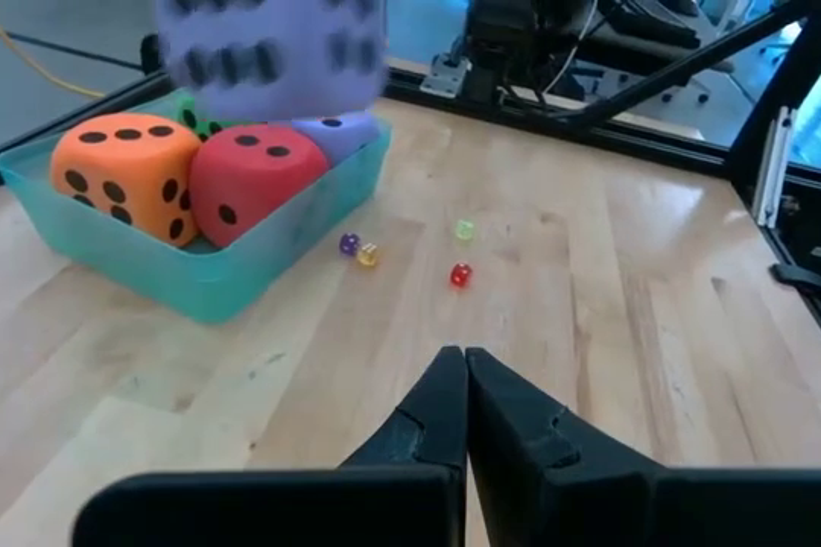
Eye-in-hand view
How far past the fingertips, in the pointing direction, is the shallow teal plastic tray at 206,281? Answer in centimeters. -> ~18.5 centimeters
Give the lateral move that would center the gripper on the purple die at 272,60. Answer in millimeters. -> Left: 85 millimeters
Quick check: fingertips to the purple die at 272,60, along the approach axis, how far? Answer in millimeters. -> ~178 millimeters
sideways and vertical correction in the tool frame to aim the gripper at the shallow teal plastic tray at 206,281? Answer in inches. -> Left: 5.5 inches, down: 1.9 inches
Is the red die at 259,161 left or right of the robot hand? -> Left
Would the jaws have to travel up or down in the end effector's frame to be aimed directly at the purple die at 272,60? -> Up
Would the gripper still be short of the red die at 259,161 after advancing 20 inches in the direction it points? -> Nope
